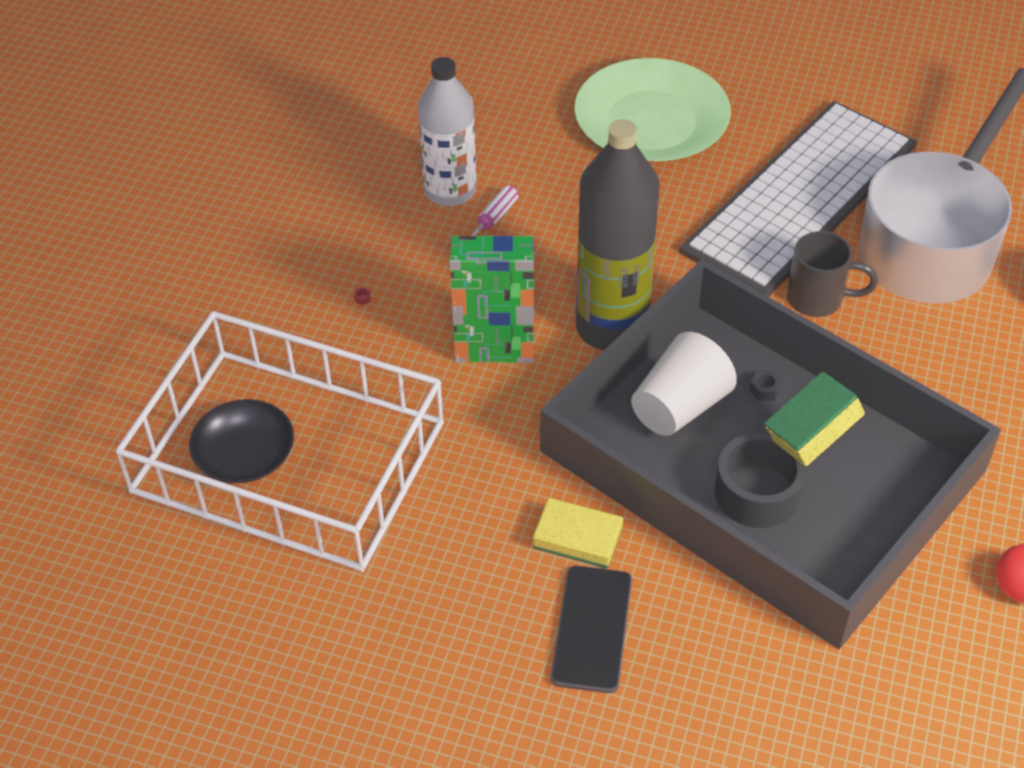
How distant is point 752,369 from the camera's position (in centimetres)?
189.4

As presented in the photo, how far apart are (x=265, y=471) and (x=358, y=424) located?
12.3cm

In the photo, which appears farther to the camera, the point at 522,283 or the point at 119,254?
the point at 119,254

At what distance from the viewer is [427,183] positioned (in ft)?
6.783

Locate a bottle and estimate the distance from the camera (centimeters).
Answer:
(615, 238), 177.2 centimeters

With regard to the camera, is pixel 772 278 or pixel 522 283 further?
pixel 772 278

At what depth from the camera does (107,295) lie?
1986mm

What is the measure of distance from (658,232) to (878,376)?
37.3 cm

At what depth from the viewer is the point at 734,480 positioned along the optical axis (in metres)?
1.792

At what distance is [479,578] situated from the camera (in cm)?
171.7

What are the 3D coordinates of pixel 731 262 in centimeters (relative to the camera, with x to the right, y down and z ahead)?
(27.1, -15.0, 198.7)

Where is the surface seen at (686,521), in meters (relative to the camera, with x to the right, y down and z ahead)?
(0.185, 0.145, 1.703)

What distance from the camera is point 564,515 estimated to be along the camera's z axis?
173.8cm

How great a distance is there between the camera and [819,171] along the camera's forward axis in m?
2.090

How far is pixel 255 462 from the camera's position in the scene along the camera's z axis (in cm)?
181.4

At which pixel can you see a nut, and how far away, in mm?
(362, 299), 1963 mm

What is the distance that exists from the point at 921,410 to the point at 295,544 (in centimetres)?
70.8

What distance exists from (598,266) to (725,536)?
1.140 feet

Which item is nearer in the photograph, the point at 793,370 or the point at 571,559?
the point at 571,559
